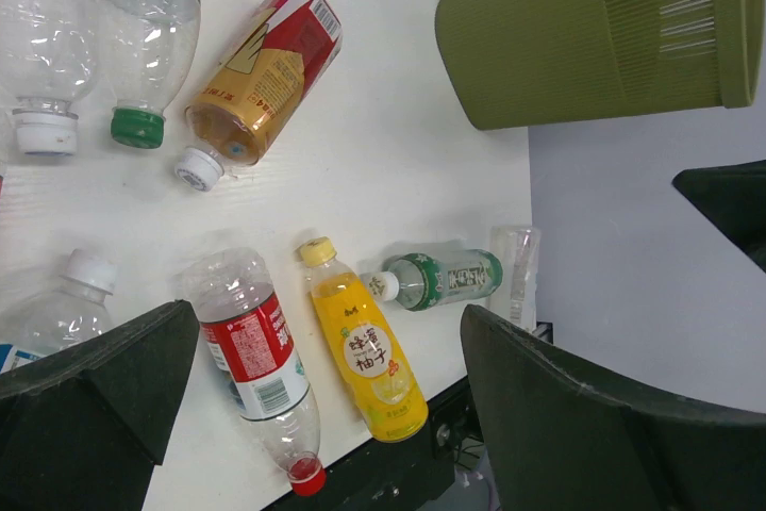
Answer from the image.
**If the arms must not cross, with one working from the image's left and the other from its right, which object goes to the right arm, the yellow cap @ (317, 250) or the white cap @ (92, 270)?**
the yellow cap

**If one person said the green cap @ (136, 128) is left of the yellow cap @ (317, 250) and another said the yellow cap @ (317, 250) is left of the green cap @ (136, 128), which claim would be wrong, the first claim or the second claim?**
the second claim

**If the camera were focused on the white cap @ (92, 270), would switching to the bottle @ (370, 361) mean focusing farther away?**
yes

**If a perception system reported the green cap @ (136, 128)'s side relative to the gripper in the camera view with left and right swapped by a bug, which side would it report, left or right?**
right

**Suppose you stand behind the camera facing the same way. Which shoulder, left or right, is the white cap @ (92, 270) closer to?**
left

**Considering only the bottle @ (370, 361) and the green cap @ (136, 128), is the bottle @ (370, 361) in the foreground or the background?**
the background

